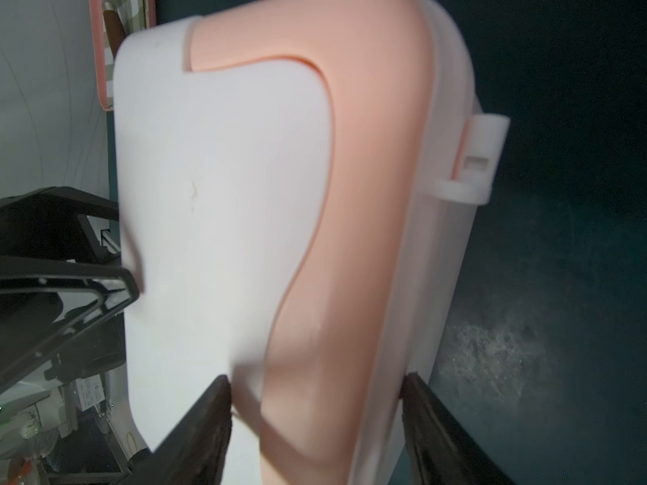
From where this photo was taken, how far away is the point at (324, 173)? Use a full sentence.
The point at (324, 173) has a depth from the camera of 2.5 inches.

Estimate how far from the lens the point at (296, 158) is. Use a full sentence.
The range from the camera to the point at (296, 158) is 2.7 inches.

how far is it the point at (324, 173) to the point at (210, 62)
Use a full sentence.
A straight line from the point at (324, 173) to the point at (210, 62) would be 2.0 inches long.

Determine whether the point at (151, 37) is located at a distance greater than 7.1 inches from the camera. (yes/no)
No.

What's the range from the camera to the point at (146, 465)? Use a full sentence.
In camera coordinates, the point at (146, 465) has a depth of 2.4 inches.

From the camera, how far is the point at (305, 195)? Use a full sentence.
The point at (305, 195) is at a depth of 2.7 inches.

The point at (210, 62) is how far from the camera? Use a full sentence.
In this image, the depth of the point at (210, 62) is roughly 3.1 inches.

